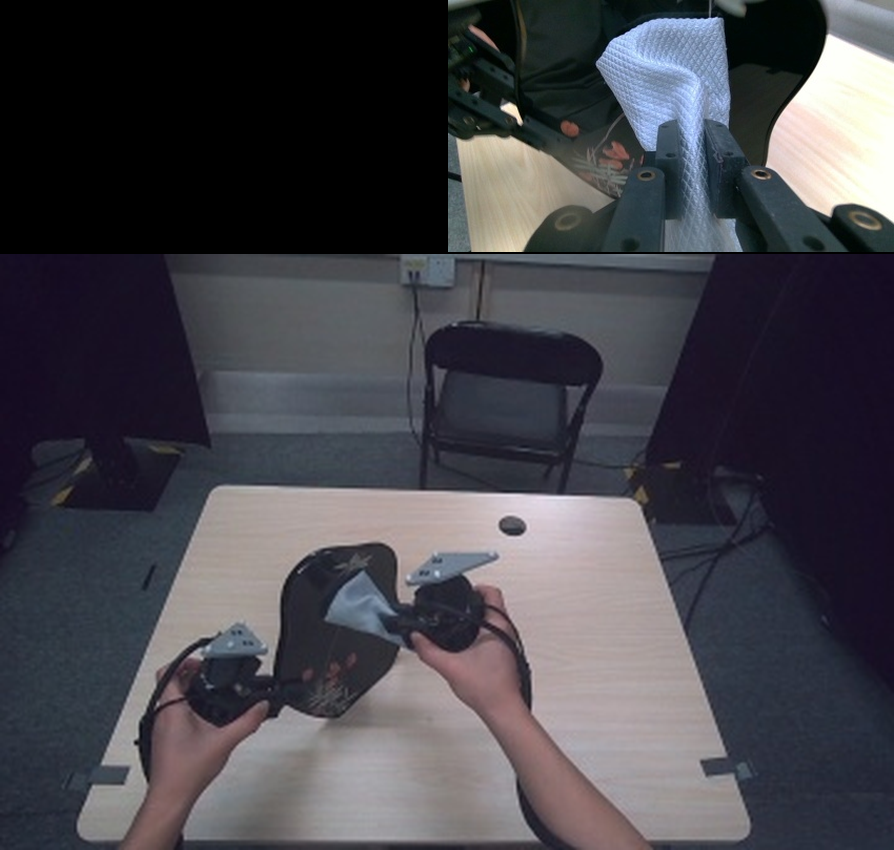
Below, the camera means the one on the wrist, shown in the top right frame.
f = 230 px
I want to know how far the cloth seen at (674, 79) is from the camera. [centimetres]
10.8
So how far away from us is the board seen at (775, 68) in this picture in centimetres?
12.7
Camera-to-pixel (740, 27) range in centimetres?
10.0
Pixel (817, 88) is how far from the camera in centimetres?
33.3
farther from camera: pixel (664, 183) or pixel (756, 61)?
pixel (756, 61)
